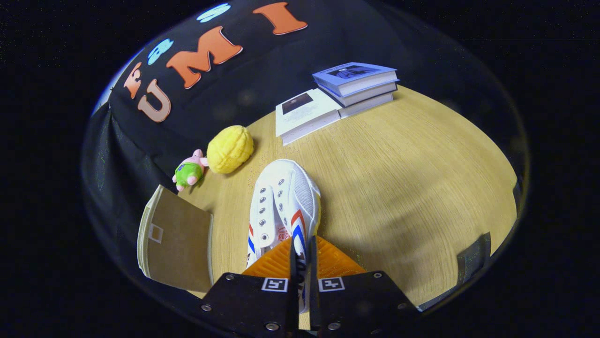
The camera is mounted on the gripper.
Looking at this photo, what's the depth of the pale wood-grain table at pixel <412, 188>?
1. 17.1 cm
2. 9.4 cm
1
depth of the yellow knobbly plush ball at pixel <229, 149>
1. 37.8 cm
2. 58.3 cm
1
From the camera, how far is the point at <357, 116>?
1. 51.5 cm
2. 21.1 cm
3. 80.6 cm
4. 33.0 cm
4
The point at <407, 105>: less than 10 cm from camera?
1. No
2. Yes
1
The point at <282, 245> or the point at <196, 181>: which one is nearer the camera?
1. the point at <196, 181>
2. the point at <282, 245>
2
Please verify whether the lens is less than 50 cm from the point at <340, 215>.
1. Yes
2. No
1
